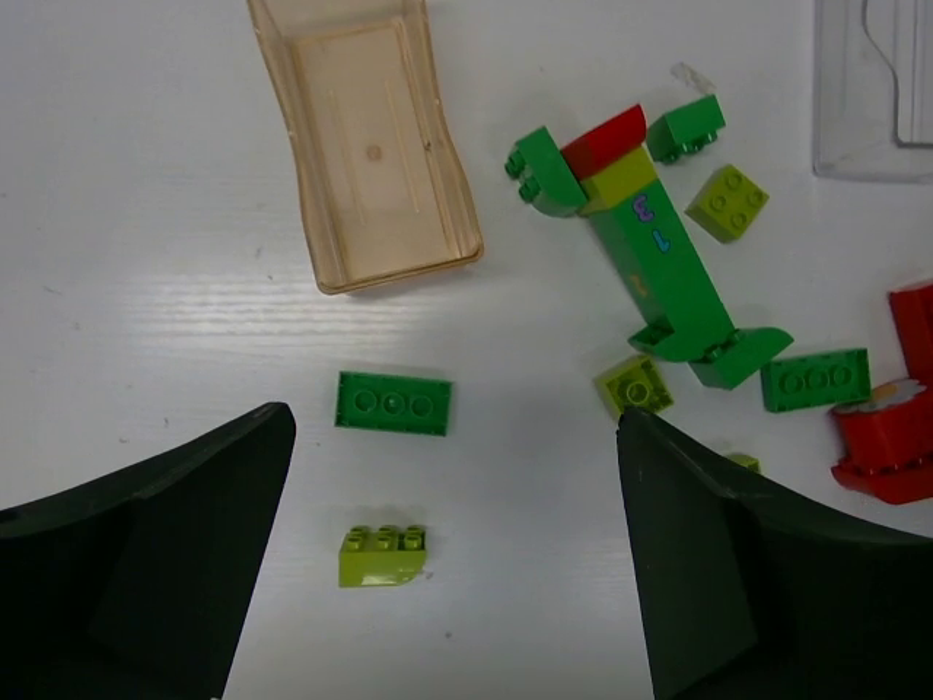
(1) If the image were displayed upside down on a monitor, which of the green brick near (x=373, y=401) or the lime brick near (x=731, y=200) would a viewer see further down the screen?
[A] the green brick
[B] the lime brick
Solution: B
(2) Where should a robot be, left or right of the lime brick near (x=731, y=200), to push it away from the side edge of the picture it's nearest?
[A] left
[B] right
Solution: B
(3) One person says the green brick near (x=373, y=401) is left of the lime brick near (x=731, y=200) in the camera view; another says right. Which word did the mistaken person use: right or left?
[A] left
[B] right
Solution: B
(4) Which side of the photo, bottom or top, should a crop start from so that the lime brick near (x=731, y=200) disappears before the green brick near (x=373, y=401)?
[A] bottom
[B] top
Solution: B
